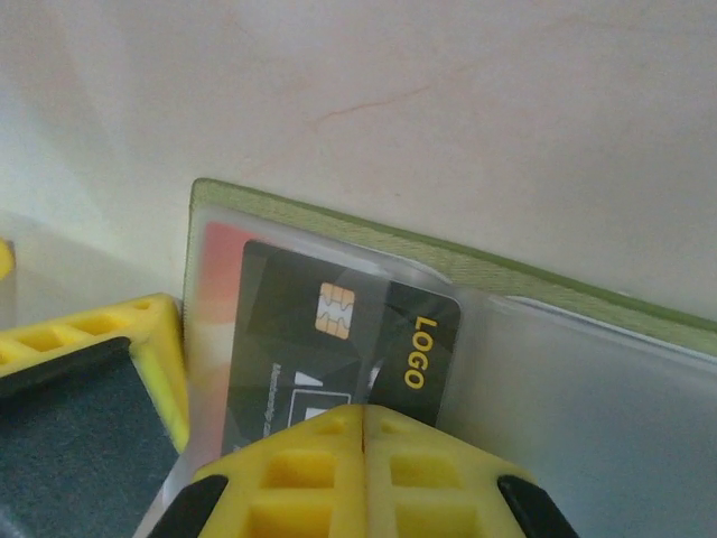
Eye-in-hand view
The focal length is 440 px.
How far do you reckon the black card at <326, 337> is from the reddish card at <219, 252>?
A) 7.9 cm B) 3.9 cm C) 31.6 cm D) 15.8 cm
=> B)
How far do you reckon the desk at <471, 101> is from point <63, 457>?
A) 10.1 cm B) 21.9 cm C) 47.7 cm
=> A)
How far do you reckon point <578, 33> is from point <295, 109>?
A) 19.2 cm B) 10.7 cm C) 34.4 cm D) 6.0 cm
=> D)
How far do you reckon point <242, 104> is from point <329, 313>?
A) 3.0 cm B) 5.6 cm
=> B)
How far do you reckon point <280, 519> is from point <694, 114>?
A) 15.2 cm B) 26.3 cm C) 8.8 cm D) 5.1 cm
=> C)
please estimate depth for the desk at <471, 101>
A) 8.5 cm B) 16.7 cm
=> A)
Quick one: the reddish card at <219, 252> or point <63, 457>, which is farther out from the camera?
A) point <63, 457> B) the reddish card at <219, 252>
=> B)
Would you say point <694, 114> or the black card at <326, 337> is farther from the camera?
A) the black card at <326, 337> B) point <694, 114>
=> A)
